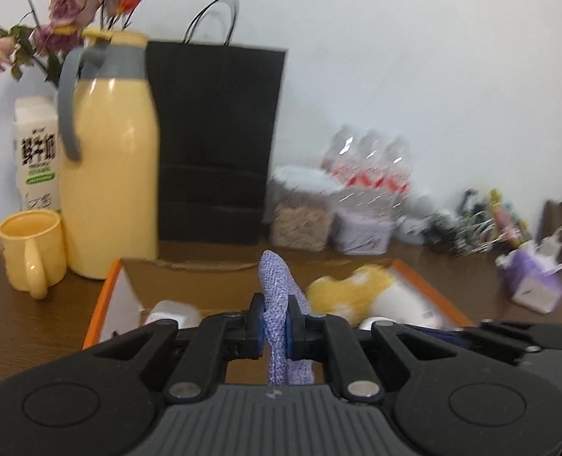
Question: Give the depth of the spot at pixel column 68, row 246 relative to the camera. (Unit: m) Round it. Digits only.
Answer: 0.33

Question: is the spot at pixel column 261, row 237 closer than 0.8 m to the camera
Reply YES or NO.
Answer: YES

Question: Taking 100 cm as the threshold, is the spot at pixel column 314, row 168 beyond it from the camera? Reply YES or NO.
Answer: NO

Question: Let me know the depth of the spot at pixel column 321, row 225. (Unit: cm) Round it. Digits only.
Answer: 51

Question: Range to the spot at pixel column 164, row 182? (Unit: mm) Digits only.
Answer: 459

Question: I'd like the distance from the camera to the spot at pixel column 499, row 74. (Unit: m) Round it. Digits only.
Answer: 0.60

